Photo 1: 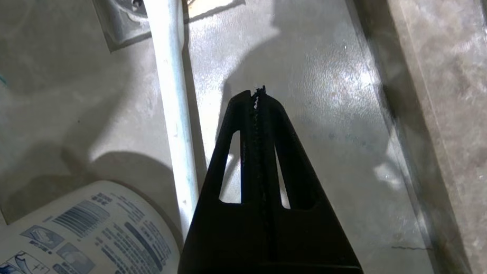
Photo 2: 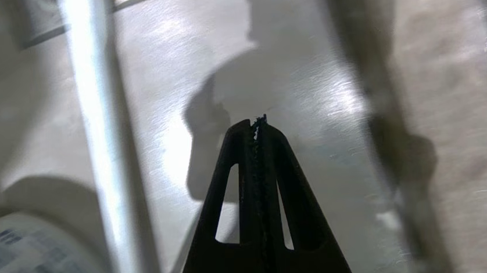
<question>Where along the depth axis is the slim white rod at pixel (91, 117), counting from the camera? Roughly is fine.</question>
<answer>In camera coordinates, the slim white rod at pixel (91, 117) has a depth of 8 in.</answer>
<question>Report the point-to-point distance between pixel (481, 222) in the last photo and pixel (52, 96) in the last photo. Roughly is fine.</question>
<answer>The estimated distance from pixel (52, 96) in the last photo to pixel (481, 222) in the last photo is 9 in.</answer>
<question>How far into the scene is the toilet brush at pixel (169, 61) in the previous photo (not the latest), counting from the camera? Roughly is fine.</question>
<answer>The scene depth at the toilet brush at pixel (169, 61) in the previous photo (not the latest) is 9 in.</answer>
